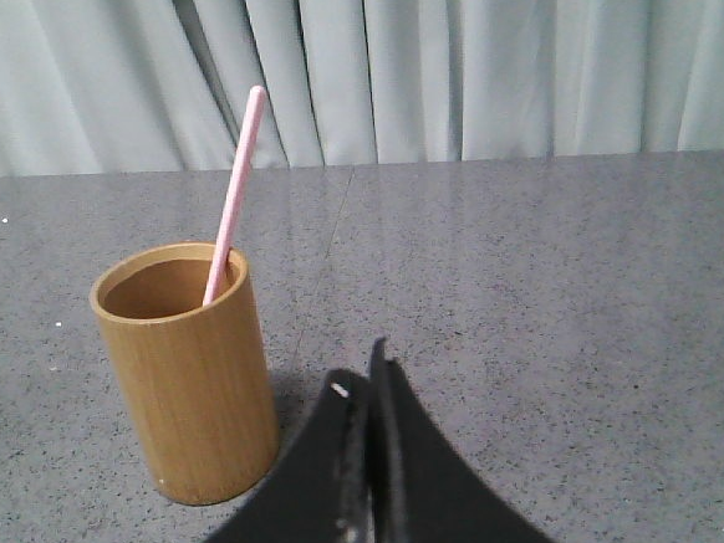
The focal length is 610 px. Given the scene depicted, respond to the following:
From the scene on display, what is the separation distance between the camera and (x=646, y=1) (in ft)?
2.179

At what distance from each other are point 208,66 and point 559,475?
0.614m

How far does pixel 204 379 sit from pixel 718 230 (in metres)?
0.497

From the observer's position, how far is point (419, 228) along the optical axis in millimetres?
631

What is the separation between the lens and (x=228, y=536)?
2.61 inches

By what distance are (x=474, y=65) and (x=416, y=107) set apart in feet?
0.287

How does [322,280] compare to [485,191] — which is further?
[485,191]

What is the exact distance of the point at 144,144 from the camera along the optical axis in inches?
32.10

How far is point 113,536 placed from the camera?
13.64 inches

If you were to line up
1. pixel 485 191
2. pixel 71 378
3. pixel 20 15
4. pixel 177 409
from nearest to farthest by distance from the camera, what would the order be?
pixel 177 409 → pixel 71 378 → pixel 485 191 → pixel 20 15

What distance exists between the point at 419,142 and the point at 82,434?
53.0 centimetres

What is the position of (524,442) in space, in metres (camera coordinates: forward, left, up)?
(0.380, -0.098, -0.104)

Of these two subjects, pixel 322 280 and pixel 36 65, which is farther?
pixel 36 65

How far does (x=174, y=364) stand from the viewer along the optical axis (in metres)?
0.306

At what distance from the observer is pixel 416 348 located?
0.465 meters

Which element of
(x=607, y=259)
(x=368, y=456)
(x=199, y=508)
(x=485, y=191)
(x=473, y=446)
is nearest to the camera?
(x=368, y=456)

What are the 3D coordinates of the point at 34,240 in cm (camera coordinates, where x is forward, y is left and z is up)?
(67.9, 36.3, 3.5)

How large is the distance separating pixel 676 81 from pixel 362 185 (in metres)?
0.383

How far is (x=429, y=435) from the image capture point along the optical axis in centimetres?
8.8

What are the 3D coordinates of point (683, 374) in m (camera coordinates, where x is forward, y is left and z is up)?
(0.419, -0.215, -0.069)

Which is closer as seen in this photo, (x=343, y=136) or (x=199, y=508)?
(x=199, y=508)

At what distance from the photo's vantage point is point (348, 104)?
0.754m

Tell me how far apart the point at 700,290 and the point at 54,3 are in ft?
2.475
